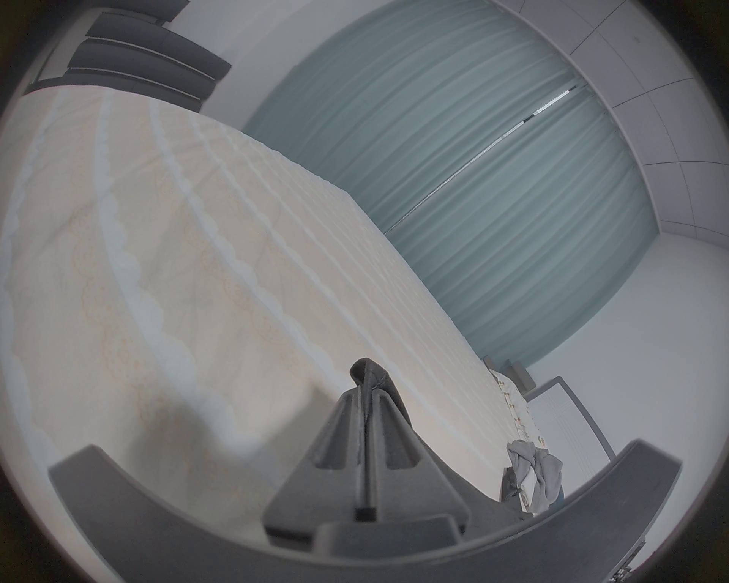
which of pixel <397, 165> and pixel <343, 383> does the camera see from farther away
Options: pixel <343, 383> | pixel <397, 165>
pixel <397, 165>
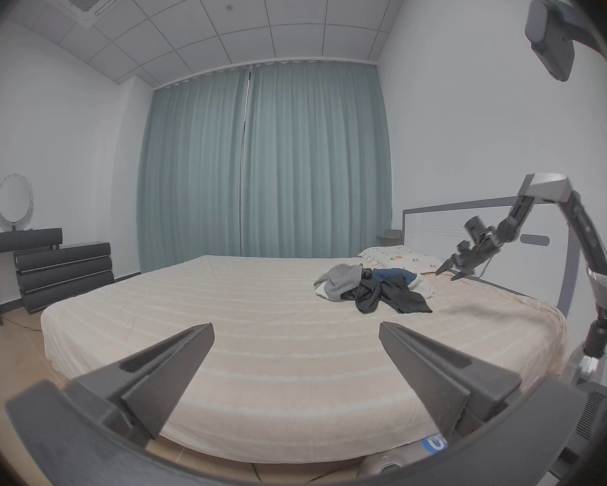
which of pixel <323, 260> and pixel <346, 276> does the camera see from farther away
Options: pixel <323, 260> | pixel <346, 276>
pixel <323, 260>
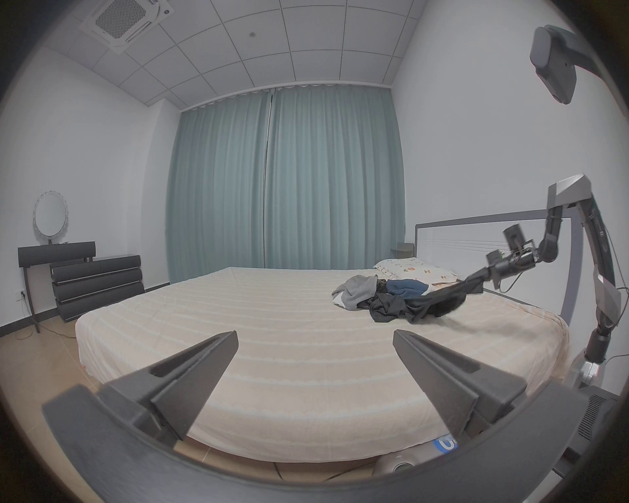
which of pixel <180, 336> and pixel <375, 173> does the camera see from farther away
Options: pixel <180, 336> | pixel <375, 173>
pixel <375, 173>
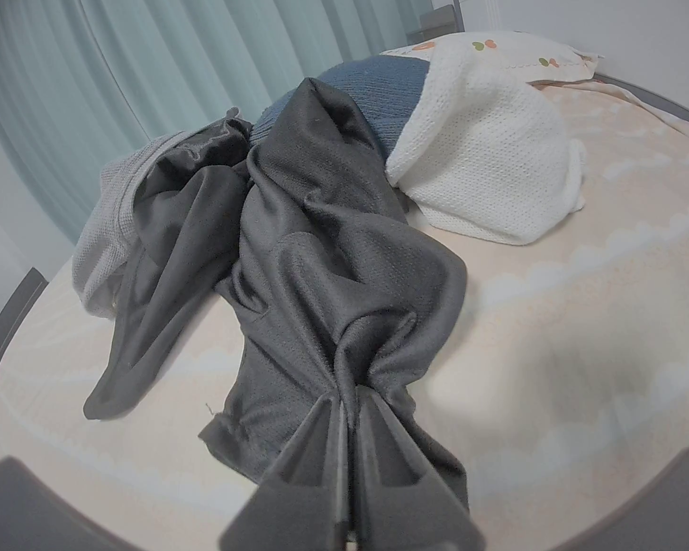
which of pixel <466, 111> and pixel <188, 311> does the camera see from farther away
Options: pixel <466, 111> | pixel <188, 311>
pixel <188, 311>
